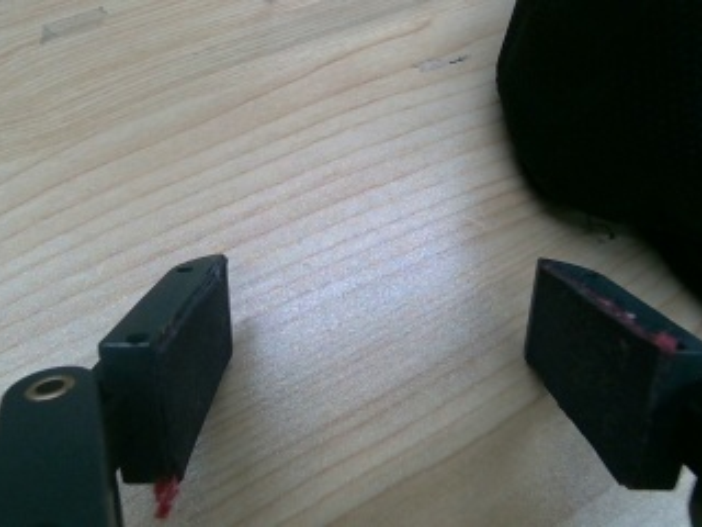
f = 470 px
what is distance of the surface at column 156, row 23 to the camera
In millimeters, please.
160 mm
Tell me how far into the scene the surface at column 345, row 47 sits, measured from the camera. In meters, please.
0.157 m
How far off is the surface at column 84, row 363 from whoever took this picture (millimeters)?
102 mm
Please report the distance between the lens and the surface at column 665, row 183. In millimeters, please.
102 mm
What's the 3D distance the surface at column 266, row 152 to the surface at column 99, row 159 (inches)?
1.8 in
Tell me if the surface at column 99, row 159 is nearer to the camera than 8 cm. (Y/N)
N
